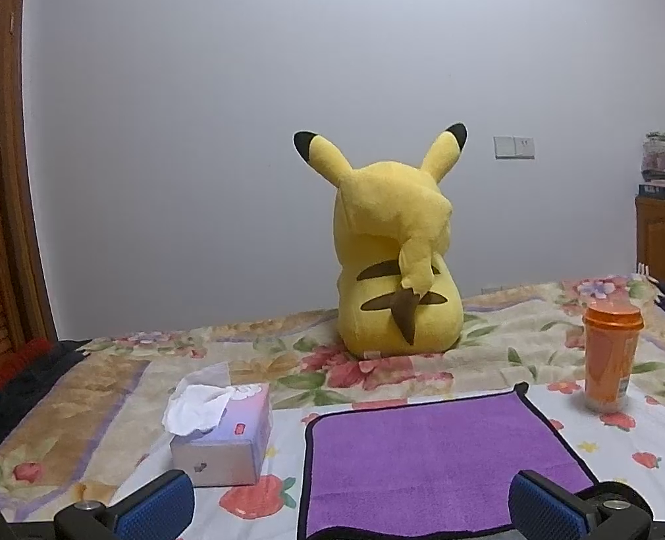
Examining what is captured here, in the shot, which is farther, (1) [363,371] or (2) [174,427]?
(1) [363,371]

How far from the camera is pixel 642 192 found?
1804 millimetres

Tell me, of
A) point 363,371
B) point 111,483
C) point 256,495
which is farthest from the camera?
point 363,371

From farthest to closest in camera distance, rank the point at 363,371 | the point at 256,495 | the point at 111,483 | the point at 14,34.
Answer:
the point at 14,34 → the point at 363,371 → the point at 111,483 → the point at 256,495

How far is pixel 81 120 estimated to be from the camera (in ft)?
5.735

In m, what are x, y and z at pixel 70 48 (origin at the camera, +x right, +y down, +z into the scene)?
(-1.084, -0.978, 1.694)

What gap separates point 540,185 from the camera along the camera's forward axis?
184.6cm

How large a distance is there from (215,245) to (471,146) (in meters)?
1.050

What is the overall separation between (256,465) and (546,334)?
0.658m

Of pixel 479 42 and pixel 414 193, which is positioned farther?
pixel 479 42

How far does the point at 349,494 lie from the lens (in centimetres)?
43.7

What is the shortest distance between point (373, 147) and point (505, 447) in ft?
4.855

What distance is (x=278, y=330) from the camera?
1.082m

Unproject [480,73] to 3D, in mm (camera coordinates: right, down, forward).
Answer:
(564, -798, 1772)

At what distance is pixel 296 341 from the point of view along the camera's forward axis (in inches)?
39.63

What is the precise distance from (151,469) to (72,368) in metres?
0.457

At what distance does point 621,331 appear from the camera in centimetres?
51.2

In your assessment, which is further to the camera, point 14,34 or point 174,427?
point 14,34

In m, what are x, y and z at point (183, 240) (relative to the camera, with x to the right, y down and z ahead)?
(-0.575, -0.127, 1.847)

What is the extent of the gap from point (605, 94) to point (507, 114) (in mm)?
484

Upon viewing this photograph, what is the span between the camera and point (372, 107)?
5.873ft

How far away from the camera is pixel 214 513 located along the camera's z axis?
0.422 m

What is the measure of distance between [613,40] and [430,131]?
984 millimetres
